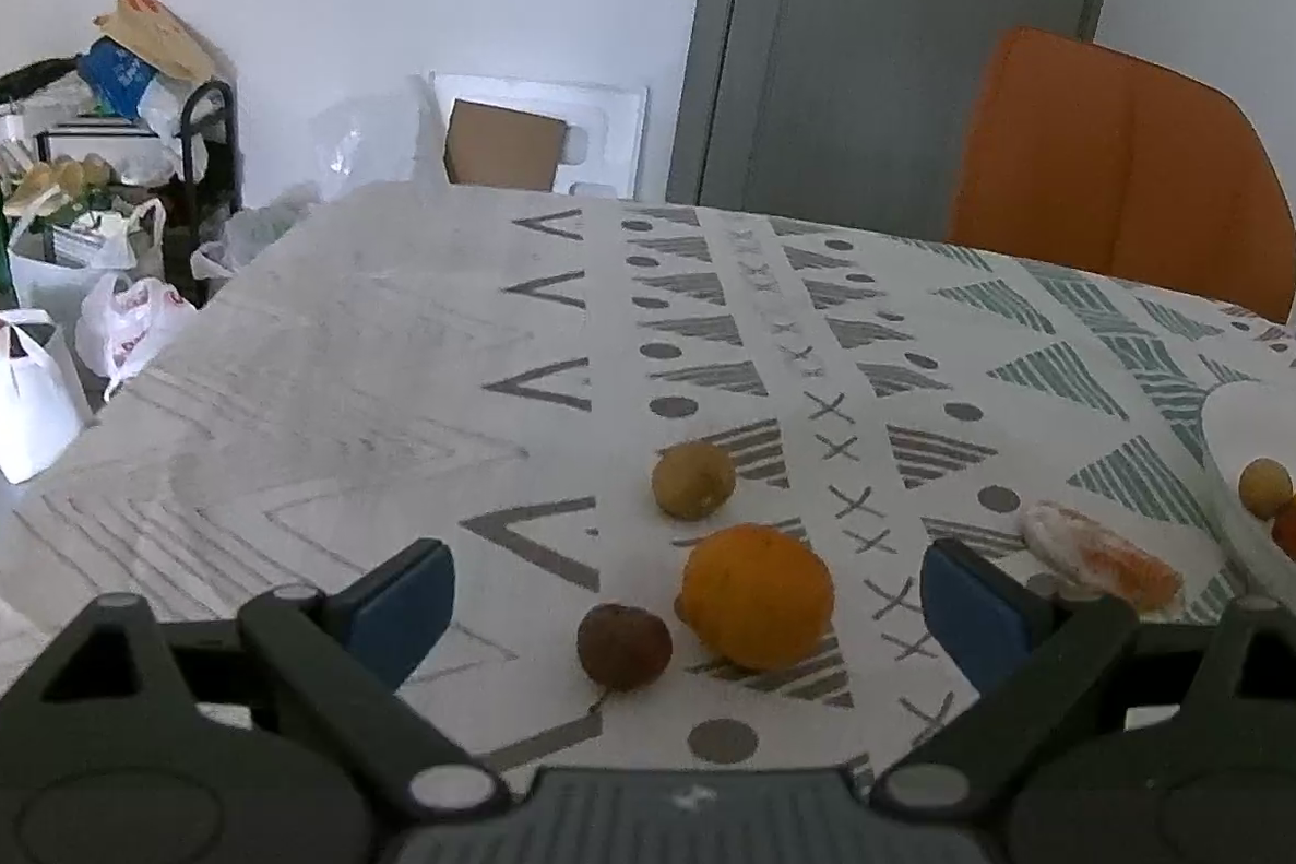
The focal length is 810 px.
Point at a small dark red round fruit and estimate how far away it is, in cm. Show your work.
Pixel: (623, 646)
Opposite edges: (578, 648), (672, 648)
Size in pixels = 672 - 578 = 94 px
Actual size ≈ 2.5 cm
Depth = focal length * actual size / size in pixels = 810 * 2.5 / 94 = 21.5 cm
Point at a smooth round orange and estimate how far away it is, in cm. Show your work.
Pixel: (757, 595)
Opposite edges: (687, 562), (825, 631)
Size in pixels = sqrt((825 - 687)^2 + (631 - 562)^2) = 154 px
Actual size ≈ 4.3 cm
Depth = focal length * actual size / size in pixels = 810 * 4.3 / 154 = 22.6 cm
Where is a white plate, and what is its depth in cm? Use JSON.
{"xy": [1248, 418], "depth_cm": 33.9}
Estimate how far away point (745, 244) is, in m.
0.48
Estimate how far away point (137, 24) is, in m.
1.34
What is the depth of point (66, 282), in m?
1.21
